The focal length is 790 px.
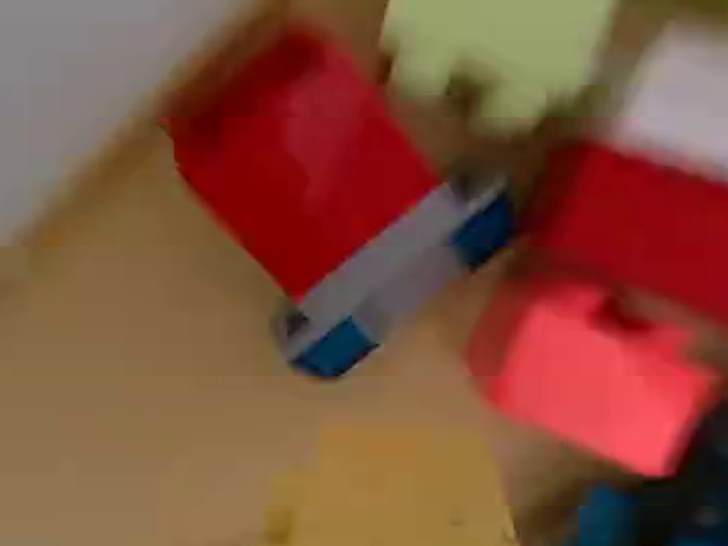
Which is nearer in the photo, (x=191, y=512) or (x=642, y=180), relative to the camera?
(x=642, y=180)

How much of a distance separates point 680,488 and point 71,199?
0.405 ft

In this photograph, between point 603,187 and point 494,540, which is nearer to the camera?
point 494,540

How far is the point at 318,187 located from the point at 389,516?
0.070 meters

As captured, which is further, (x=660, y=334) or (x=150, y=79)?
(x=150, y=79)

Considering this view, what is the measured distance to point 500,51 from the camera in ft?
0.390

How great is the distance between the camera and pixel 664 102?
0.377 feet

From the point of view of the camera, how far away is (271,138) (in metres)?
0.125

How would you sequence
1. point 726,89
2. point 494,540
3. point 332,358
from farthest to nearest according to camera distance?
point 332,358
point 726,89
point 494,540

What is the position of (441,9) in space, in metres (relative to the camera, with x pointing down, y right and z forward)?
(-0.039, 0.012, 0.119)

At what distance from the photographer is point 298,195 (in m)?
0.129

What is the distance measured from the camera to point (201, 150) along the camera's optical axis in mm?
125

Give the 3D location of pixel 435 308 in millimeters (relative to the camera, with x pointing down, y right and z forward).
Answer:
(7, 14, 154)

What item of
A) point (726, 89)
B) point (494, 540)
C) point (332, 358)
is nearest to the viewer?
point (494, 540)

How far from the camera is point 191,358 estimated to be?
0.511ft

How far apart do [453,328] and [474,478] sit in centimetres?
7.7

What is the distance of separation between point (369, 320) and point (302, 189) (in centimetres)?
2.7

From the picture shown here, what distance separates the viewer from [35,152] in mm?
156

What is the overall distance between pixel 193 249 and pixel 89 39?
0.045 metres

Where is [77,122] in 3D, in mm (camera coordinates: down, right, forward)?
(-29, -56, 155)

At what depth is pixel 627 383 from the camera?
0.125 metres

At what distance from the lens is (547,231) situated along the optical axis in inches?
4.93

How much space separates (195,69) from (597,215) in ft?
0.253
